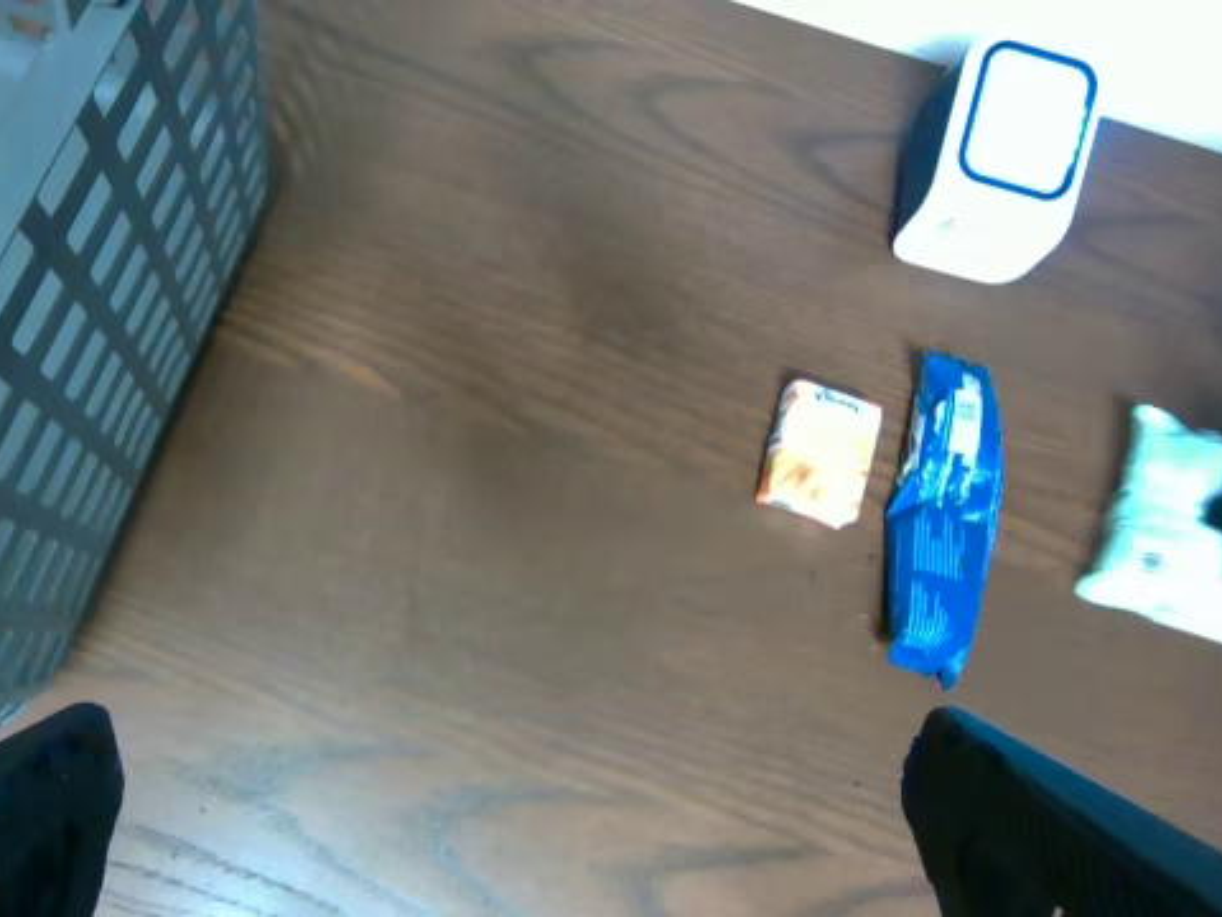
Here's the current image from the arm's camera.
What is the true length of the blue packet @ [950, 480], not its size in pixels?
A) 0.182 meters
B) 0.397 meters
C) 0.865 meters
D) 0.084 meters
A
